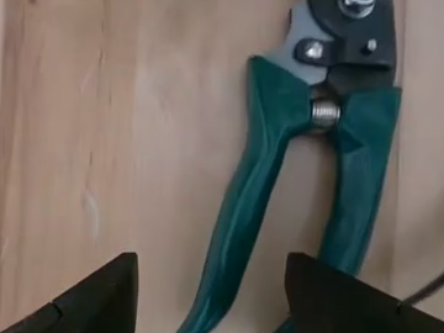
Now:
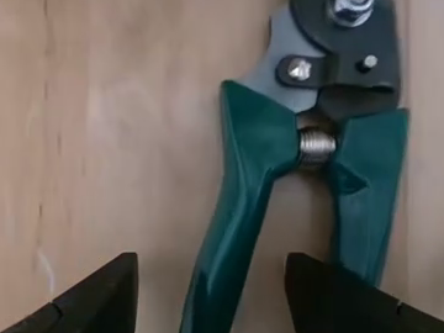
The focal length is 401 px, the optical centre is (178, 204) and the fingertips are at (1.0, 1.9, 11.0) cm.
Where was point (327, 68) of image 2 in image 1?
[336, 50]
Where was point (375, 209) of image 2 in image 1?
[371, 169]
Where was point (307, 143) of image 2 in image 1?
[318, 111]
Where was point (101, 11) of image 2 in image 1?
out of view
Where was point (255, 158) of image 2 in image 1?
[275, 122]
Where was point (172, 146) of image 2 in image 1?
[205, 108]
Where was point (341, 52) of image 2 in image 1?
[347, 37]
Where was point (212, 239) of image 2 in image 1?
[235, 188]
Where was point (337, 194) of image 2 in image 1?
[340, 152]
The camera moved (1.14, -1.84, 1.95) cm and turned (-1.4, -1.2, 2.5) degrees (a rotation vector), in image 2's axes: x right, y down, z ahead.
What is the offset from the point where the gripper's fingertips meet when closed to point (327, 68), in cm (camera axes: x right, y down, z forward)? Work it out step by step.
Same point in image 1: (336, 50)
Lens distortion: small
With the camera's turn undone = (336, 50) rotated by (1.4, 1.2, -2.5) degrees = (340, 30)
Parallax in y = 30 - 68 = -38 px
Pixels from centre = 30 - 204 = -174 px
Depth = (focal length · move down - pixels from centre · move ahead) / parallax = (401 · (-1.84) - (-174) · 1.95) / (-38) = (-737.84 - (-339.3)) / (-38) = -398.54 / (-38) = 10.5 cm
Right of the camera = (x - centre x) · depth / focal length = (327 - 178) · 10.5 / 401 = 3.9 cm
Down from the camera = (y - centre y) · depth / focal length = (68 - 204) · 10.5 / 401 = -3.6 cm
From the fingertips = (right, down, depth) - fingertips = (3.9, -3.6, 10.5) - (1.0, 1.9, 11.0) = (2.9, -5.5, -0.5) cm
Between the fingers? no
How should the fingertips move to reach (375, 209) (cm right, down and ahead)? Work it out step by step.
Same point in image 1: (371, 169)
Lens distortion: small
With the camera's turn undone = (371, 169) rotated by (1.4, 1.2, -2.5) degrees = (380, 150)
Parallax in y = 150 - 209 = -59 px
Pixels from centre = 150 - 204 = -54 px
Depth = (focal length · move down - pixels from centre · move ahead) / parallax = (401 · (-1.84) - (-54) · 1.95) / (-59) = (-737.84 - (-105.3)) / (-59) = -632.54 / (-59) = 10.7 cm
Right of the camera = (x - centre x) · depth / focal length = (375 - 178) · 10.7 / 401 = 5.3 cm
Down from the camera = (y - centre y) · depth / focal length = (209 - 204) · 10.7 / 401 = 0.1 cm
From the fingertips = (right, down, depth) - fingertips = (5.3, 0.1, 10.7) - (1.0, 1.9, 11.0) = (4.3, -1.8, -0.3) cm
Between the fingers? maybe
